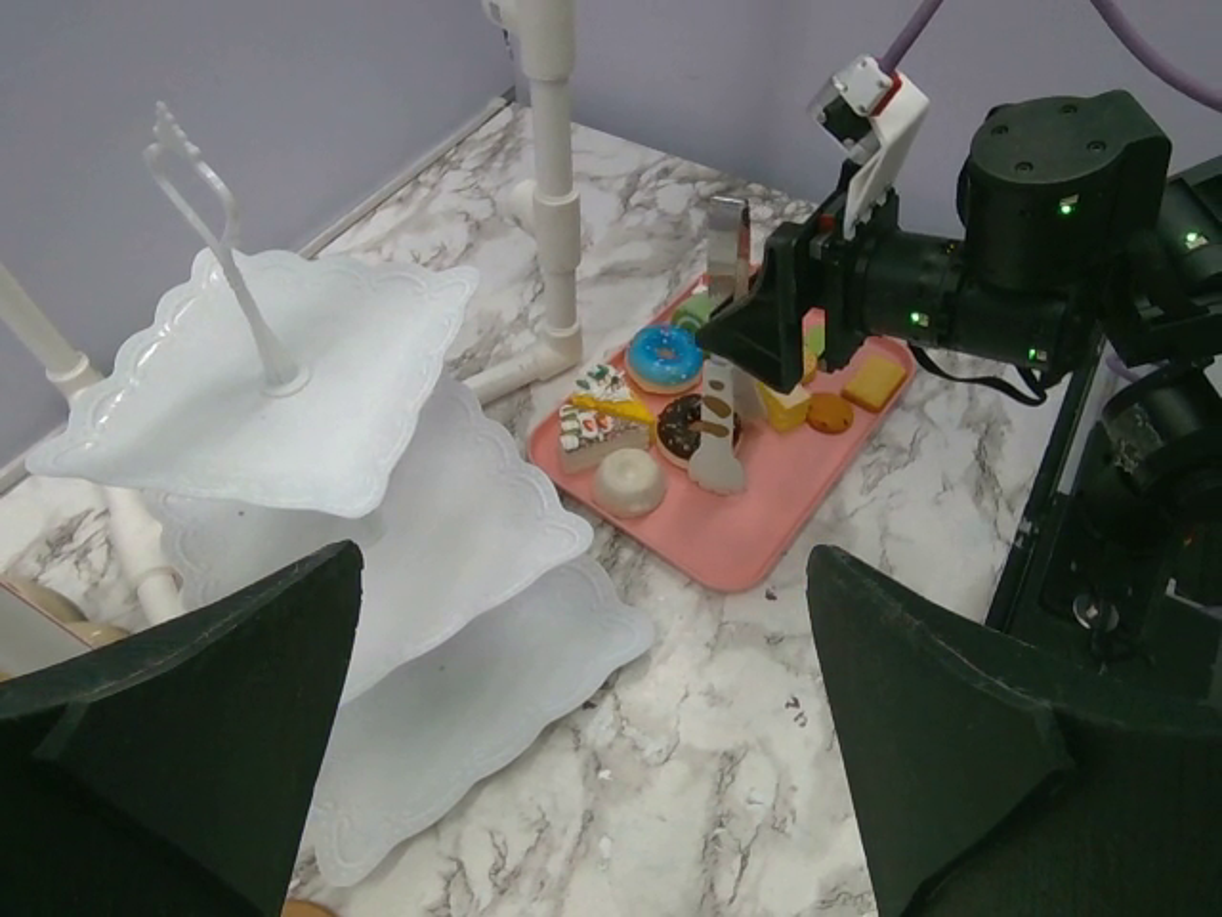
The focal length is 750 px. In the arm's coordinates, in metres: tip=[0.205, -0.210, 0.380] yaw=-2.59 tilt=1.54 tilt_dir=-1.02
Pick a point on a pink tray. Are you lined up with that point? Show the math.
Pink tray: pixel (728, 543)
Spot straight below the gripper: (620, 882)
Offset right in the image ~ 0.084 m
Offset up in the image ~ 0.226 m
Image right, in the arm's axes = (cos(yaw), sin(yaw)) = (cos(-2.59), sin(-2.59)) = (-0.852, -0.524)
Image up, in the arm's axes = (-sin(yaw), cos(yaw)) = (0.524, -0.852)
Move = offset right * image right + offset up * image up = 0.084 * (-0.852, -0.524) + 0.226 * (0.524, -0.852) = (0.047, -0.237) m
Goal = tip + move = (0.205, -0.210) + (0.047, -0.237) = (0.252, -0.447) m
Distance to move = sqrt(0.047**2 + (-0.237)**2) = 0.242 m
Lined up (within 0.02 m)? 0.242 >= 0.02, so no
